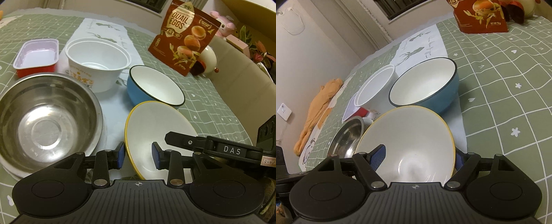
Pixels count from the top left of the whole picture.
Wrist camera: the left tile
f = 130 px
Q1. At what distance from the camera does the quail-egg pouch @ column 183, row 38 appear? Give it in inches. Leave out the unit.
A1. 20.0

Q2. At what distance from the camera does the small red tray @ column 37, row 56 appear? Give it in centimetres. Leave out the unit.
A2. 25.0

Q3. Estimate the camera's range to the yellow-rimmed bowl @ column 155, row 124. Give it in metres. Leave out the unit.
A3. 0.201

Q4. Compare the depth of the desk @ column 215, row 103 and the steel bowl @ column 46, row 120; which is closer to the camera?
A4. steel bowl

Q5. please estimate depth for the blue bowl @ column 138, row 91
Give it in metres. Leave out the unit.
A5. 0.231

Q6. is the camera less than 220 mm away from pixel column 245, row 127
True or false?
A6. False

